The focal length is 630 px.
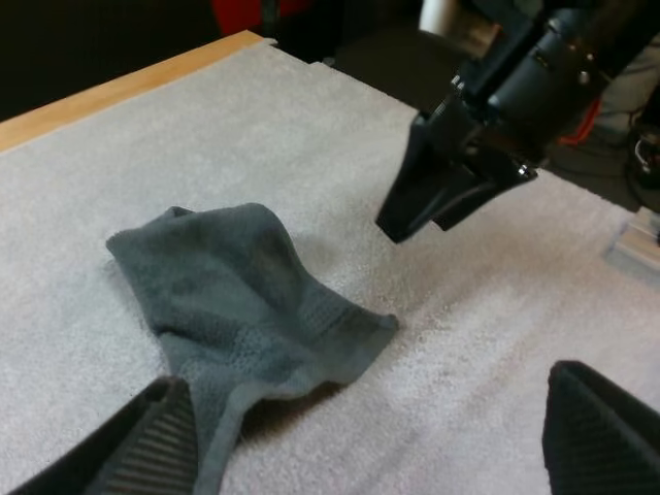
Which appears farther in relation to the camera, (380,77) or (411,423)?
(380,77)

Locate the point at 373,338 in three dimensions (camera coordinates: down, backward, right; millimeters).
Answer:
(64, -503, 25)

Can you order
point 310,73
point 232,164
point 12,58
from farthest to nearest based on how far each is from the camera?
point 12,58
point 310,73
point 232,164

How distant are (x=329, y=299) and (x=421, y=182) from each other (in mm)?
174

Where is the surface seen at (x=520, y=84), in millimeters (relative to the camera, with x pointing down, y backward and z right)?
(-94, -340, 95)

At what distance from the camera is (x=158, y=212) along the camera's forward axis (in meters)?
0.586

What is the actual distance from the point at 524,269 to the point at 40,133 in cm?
50.4

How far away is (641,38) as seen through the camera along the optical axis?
0.325m

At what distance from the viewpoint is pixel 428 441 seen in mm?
444

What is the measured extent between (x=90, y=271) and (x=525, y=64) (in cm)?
37.9

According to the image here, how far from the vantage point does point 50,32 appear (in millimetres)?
1067

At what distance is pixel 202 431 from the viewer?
430 millimetres

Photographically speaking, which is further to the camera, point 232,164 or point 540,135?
point 232,164

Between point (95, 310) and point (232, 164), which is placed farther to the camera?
point (232, 164)

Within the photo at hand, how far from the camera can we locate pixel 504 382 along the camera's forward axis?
48.7 cm

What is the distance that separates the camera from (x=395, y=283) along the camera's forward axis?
0.552 meters

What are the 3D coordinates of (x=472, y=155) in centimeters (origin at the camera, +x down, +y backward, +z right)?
(-6.0, -36.6, 7.5)

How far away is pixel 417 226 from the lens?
0.395 m

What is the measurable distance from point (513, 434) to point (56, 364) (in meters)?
0.335

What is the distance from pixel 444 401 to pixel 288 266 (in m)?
0.171

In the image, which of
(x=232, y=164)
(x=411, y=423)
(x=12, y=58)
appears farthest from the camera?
(x=12, y=58)

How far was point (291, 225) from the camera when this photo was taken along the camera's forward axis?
0.594 meters

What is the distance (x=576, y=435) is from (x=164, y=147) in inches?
24.65
